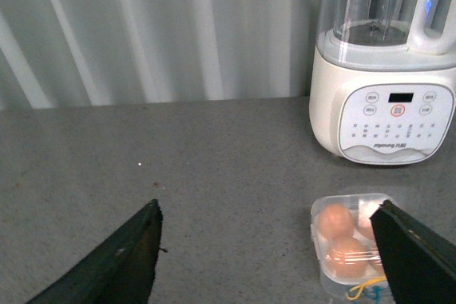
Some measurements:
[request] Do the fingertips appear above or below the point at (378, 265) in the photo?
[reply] Above.
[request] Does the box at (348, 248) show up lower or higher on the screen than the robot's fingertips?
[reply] Lower.
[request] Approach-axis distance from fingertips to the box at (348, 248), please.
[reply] Approx. 14.9 cm.
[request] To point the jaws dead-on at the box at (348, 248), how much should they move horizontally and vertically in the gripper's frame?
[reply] Right by 10.4 cm, down by 18.3 cm.
